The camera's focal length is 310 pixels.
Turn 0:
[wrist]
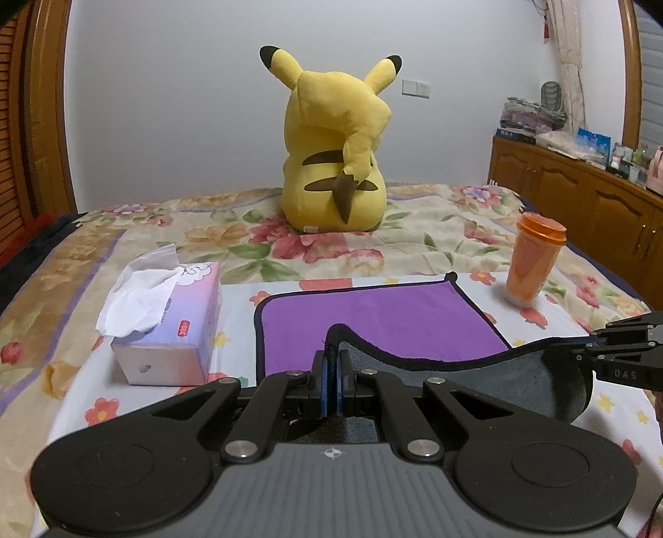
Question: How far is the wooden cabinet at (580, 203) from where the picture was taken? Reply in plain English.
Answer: The camera is 1.076 metres from the wooden cabinet at (580, 203).

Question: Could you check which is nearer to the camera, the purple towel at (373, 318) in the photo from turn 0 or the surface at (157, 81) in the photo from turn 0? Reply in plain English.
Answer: The purple towel at (373, 318) in the photo from turn 0 sits closer.

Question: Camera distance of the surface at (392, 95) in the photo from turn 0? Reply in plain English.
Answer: I'd estimate 1.411 metres.

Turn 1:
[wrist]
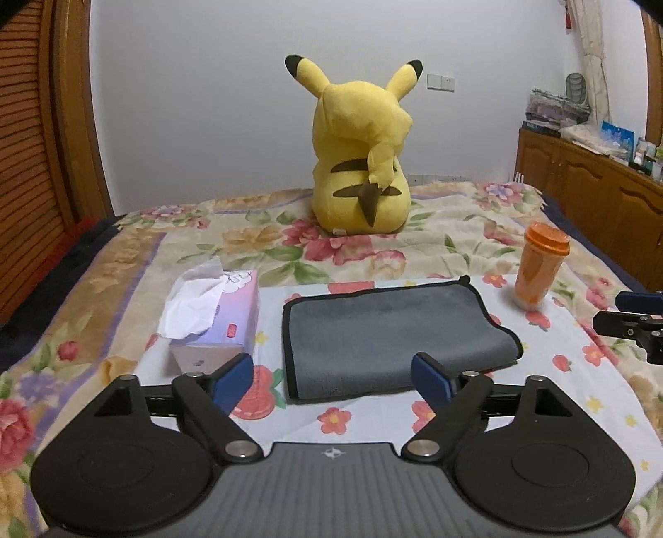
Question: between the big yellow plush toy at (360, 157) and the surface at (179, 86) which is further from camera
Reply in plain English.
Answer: The surface at (179, 86) is further.

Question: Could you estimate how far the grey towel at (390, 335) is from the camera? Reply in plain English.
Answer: 0.389 metres, roughly.

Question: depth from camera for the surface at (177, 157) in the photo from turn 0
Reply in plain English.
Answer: Maybe 1.347 metres.

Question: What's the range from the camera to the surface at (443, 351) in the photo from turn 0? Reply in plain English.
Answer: About 0.325 metres.

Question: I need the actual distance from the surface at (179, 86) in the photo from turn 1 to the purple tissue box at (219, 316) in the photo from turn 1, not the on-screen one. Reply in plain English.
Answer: Straight line: 1.534 metres.

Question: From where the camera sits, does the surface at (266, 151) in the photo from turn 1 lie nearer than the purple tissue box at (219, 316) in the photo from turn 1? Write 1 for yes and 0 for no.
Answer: 0

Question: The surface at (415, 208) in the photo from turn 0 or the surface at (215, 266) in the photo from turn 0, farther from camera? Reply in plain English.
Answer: The surface at (415, 208) in the photo from turn 0 is more distant.

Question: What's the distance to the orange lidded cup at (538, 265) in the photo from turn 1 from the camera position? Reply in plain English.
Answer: I'd say 0.397 metres.

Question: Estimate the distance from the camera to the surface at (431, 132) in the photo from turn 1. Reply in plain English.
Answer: I'd estimate 1.529 metres.

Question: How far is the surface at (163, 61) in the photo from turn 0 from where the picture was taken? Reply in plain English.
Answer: The depth is 1.041 metres.

